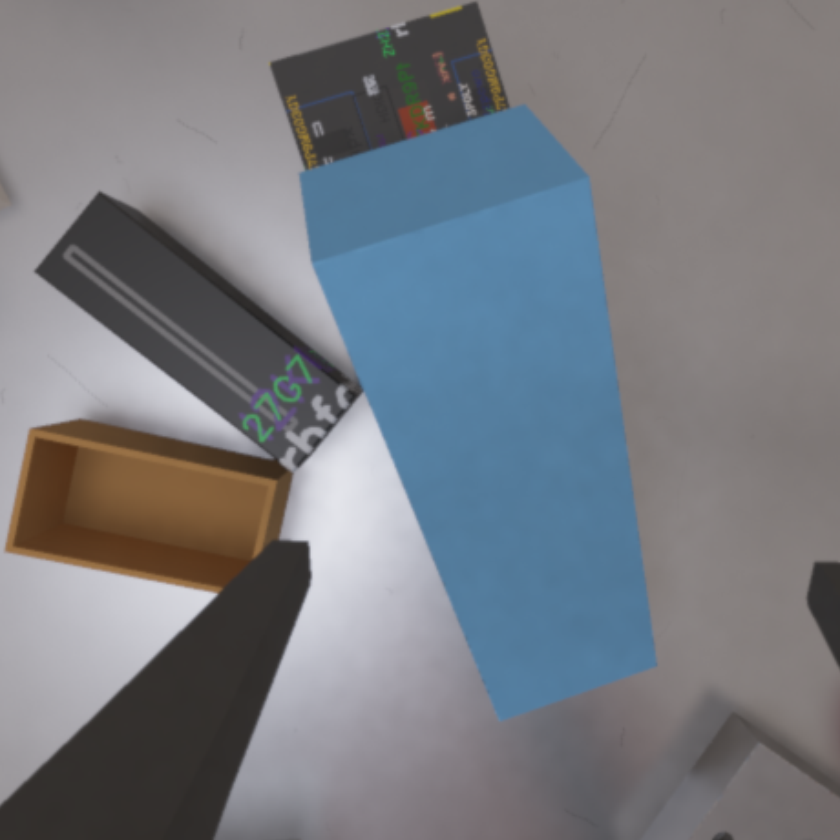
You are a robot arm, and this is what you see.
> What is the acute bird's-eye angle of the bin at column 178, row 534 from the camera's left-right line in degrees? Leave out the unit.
13
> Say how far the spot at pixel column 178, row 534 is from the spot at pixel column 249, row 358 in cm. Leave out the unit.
7.9
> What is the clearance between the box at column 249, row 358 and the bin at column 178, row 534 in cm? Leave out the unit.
0.5
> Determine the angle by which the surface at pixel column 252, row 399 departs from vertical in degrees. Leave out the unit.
90
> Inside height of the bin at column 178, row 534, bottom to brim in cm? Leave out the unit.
3.4
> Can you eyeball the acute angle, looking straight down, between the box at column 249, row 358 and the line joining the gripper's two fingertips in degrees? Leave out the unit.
37
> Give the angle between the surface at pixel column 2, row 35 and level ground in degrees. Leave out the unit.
0
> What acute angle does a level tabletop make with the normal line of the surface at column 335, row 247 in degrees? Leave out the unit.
36
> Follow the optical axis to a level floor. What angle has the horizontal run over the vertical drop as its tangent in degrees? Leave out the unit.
5
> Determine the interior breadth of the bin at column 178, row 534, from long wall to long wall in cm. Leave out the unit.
3.5
